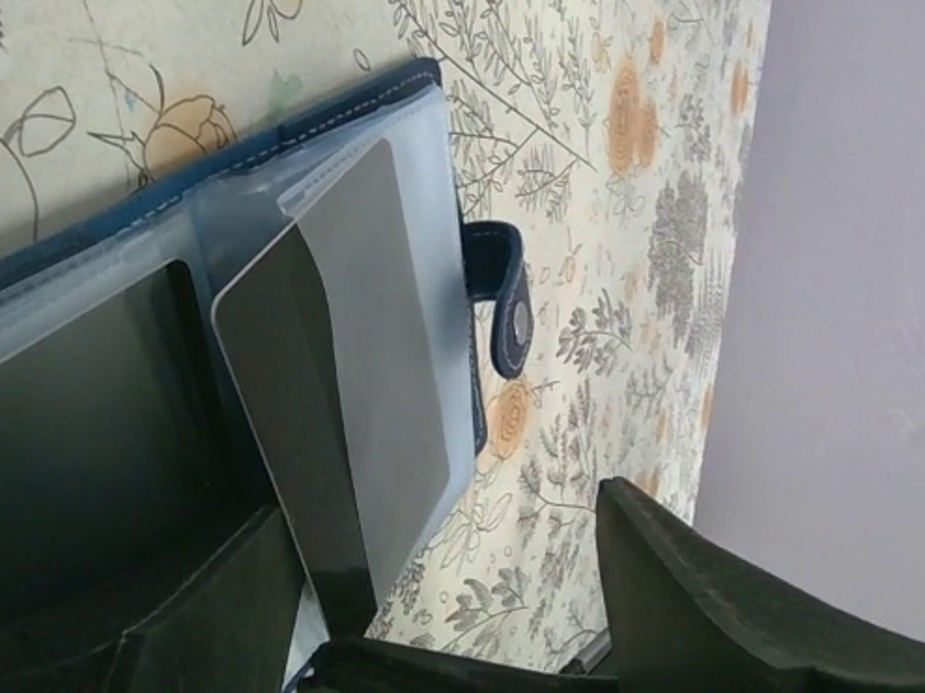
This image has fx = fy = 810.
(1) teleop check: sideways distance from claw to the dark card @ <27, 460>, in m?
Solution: Left: 0.05m
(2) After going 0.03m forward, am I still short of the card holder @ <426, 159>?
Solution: Yes
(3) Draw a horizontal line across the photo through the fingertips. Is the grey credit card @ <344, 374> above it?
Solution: Yes
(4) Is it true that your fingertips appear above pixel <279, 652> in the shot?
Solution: Yes
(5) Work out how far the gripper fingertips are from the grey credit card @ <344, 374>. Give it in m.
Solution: 0.03m
